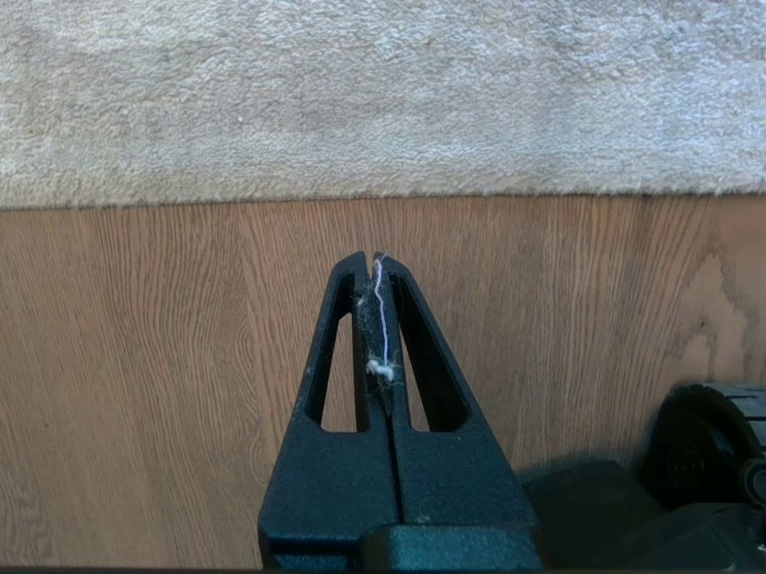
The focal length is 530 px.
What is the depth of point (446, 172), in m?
0.411
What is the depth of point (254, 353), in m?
0.501
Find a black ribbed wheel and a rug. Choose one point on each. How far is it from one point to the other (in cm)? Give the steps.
Black ribbed wheel: pixel (738, 446), depth: about 41.3 cm
Rug: pixel (38, 103), depth: about 40.3 cm
Difference across the image: about 60.9 cm
Depth difference = 41.3 - 40.3 = 1.0 cm
Distance = sqrt(difference across the image^2 + depth difference^2) = sqrt(60.9^2 + 1.0^2) = 60.9 cm
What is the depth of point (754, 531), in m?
0.375
